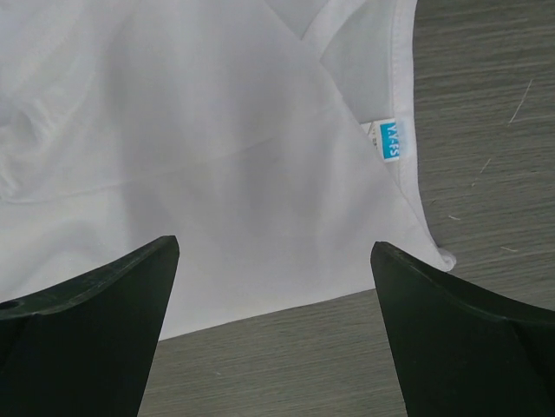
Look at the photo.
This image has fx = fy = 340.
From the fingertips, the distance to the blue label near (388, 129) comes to 4 inches.
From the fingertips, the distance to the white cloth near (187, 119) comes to 4 inches.
